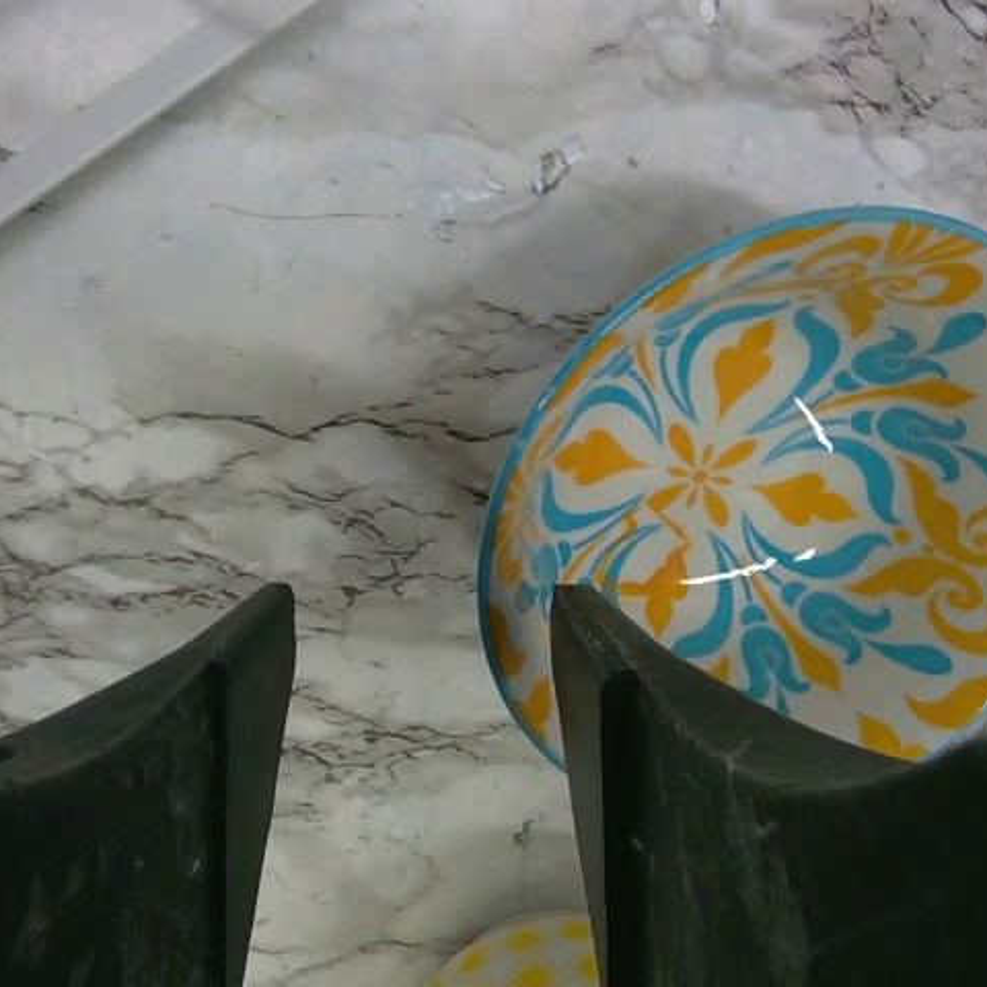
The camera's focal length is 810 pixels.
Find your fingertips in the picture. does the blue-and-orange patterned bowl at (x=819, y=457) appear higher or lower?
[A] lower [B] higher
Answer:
[B] higher
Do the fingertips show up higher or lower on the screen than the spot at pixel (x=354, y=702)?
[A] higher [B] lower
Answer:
[A] higher
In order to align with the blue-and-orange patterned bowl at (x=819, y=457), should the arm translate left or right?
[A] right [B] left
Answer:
[A] right
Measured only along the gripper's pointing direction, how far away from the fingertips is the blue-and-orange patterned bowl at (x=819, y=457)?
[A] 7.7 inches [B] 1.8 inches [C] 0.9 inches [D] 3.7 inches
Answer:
[B] 1.8 inches
